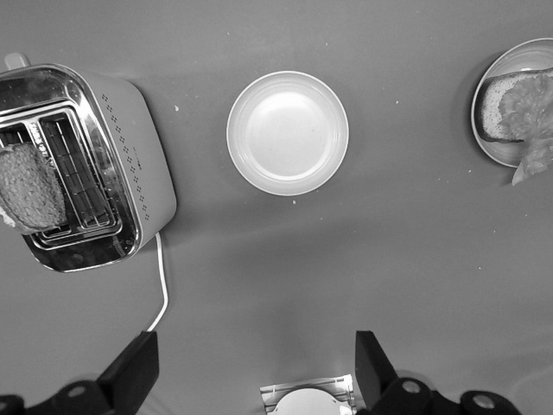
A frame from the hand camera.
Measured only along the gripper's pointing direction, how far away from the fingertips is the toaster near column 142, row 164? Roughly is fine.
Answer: 31 centimetres
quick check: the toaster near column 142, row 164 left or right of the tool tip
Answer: left
